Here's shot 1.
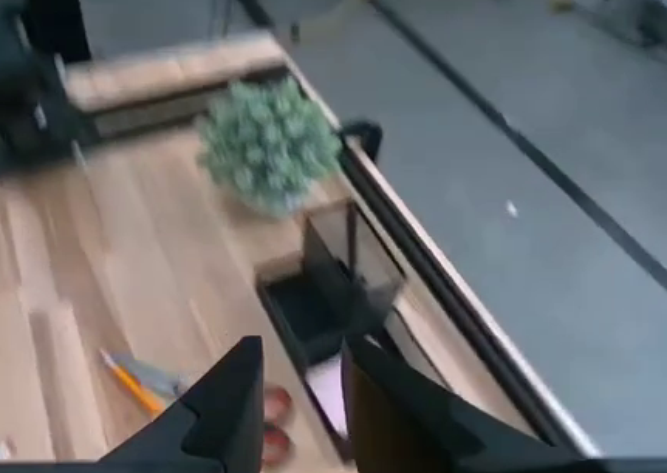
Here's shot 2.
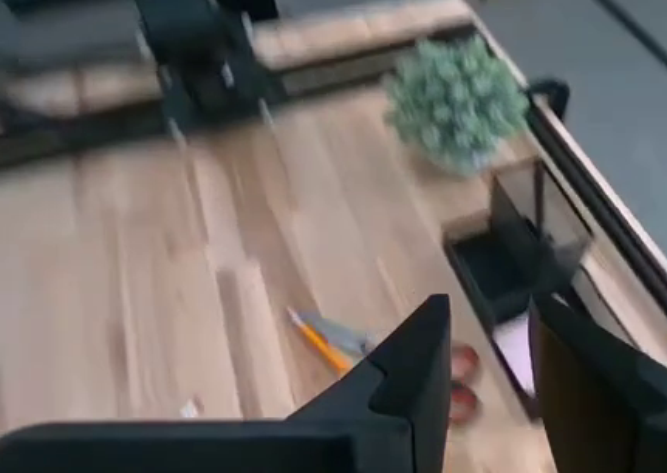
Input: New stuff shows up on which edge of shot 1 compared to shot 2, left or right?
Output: right
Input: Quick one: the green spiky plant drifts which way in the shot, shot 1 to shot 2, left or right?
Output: right
